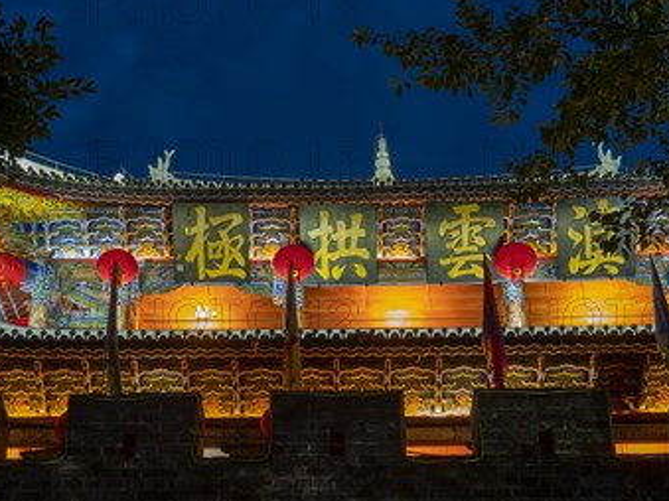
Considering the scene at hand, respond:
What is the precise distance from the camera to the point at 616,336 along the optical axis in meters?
13.9

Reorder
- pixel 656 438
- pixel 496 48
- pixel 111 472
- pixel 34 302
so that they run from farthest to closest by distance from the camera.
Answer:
pixel 34 302, pixel 656 438, pixel 496 48, pixel 111 472

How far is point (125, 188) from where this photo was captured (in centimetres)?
1663

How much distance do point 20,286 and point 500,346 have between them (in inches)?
319

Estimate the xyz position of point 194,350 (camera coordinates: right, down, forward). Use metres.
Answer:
(-1.77, 1.26, 13.97)

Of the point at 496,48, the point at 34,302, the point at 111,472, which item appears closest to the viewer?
the point at 111,472

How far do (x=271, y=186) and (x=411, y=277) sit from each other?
2.57 metres

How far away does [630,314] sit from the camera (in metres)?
17.5

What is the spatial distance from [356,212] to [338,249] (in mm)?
643

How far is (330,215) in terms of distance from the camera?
17.0 m

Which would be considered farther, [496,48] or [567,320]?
[567,320]

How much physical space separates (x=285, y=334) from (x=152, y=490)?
23.9ft

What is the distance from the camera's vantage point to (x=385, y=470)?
660 centimetres

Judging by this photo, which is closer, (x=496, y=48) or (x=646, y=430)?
(x=496, y=48)

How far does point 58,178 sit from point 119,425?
34.0 feet

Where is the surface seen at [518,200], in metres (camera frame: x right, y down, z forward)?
(1.37, -0.38, 8.42)

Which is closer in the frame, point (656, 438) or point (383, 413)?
point (383, 413)

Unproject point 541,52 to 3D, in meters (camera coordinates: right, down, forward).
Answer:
(1.49, -1.43, 8.15)

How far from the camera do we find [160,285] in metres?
17.0

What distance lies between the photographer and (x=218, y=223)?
1696cm

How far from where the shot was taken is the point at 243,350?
13947mm

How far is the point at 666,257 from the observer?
56.0 feet

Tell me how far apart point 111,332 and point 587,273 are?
7347 mm
